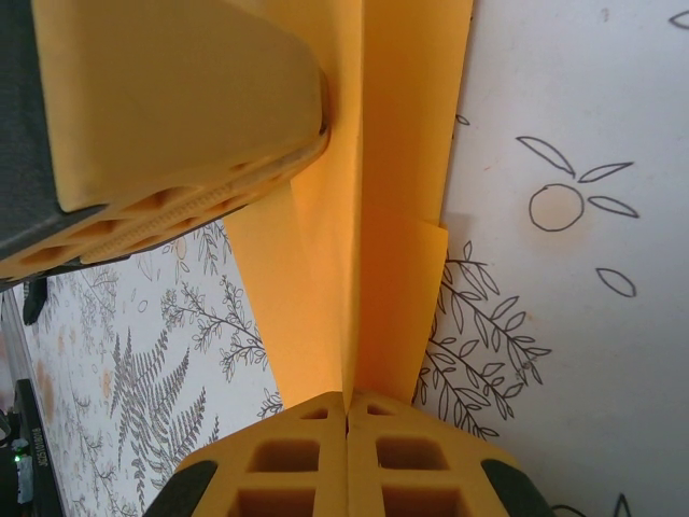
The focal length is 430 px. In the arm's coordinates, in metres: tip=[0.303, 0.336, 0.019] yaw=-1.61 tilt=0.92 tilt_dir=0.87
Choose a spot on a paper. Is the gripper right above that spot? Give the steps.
Paper: at (378, 217)
Where the gripper would land: (367, 406)
Gap right in the picture ≈ 0.010 m
Gap up in the picture ≈ 0.042 m
Picture right, in the arm's axes = (cos(yaw), sin(yaw)) = (cos(-1.61), sin(-1.61)) = (-0.039, -0.999)
Picture up, in the arm's axes = (-sin(yaw), cos(yaw)) = (0.999, -0.039)
Move = gap right × picture right + gap up × picture up = 0.010 × (-0.039, -0.999) + 0.042 × (0.999, -0.039) = (0.042, -0.012) m
Target = tip + move = (0.303, 0.336) + (0.042, -0.012) = (0.345, 0.324) m
Distance to move = √(0.042² + (-0.012)²) = 0.044 m
Lined up (within 0.02 m)? 0.044 ≥ 0.02, so no
